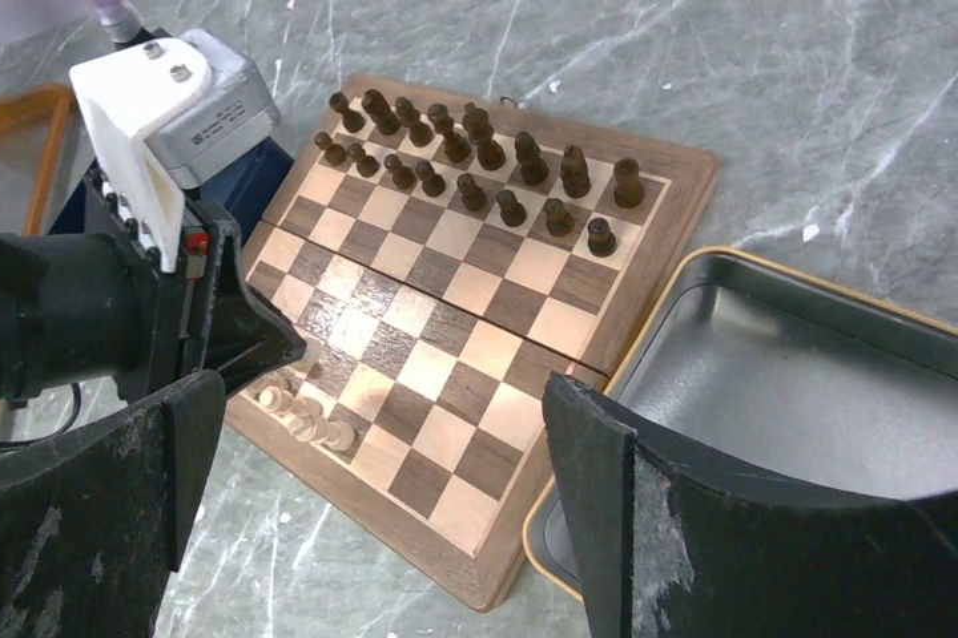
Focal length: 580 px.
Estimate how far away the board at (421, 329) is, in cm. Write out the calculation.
Physical size ≈ 28.6 cm
Edge pixels: (332, 502), (534, 113)
Size in the image = sqrt((534 - 332)^2 + (502 - 113)^2) = 438 px
Depth = focal length * physical size / size in the image = 580 * 28.6 / 438 = 37.9 cm
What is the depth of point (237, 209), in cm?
43.8
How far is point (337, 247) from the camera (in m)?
0.42
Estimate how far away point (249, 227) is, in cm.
45.5
